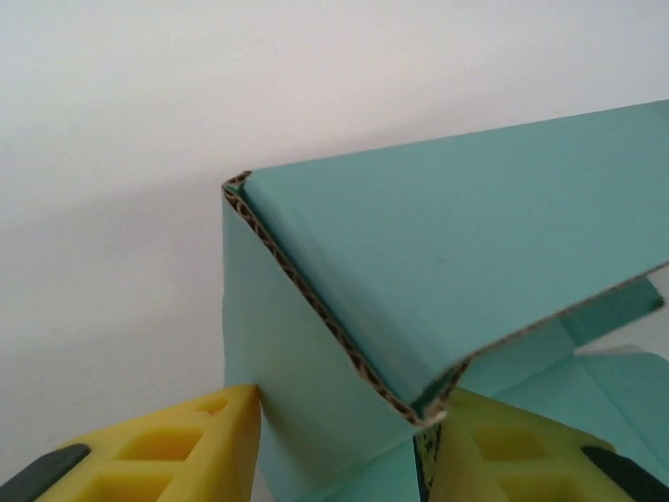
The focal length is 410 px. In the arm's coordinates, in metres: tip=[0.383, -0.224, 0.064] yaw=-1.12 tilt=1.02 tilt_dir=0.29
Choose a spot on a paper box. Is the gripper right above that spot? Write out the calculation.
Paper box: at (387, 267)
Spot straight below the gripper: (339, 403)
Gap right in the picture ≈ -0.003 m
Gap up in the picture ≈ 0.012 m
Picture right, in the arm's axes = (cos(yaw), sin(yaw)) = (cos(-1.12), sin(-1.12)) = (0.436, -0.900)
Picture up, in the arm's axes = (-sin(yaw), cos(yaw)) = (0.900, 0.436)
Move = gap right × picture right + gap up × picture up = -0.003 × (0.436, -0.900) + 0.012 × (0.900, 0.436) = (0.009, 0.008) m
Target = tip + move = (0.383, -0.224) + (0.009, 0.008) = (0.392, -0.216) m
Distance to move = √(0.009² + 0.008²) = 0.012 m
Lined up (within 0.02 m)? 0.012 < 0.02, so yes
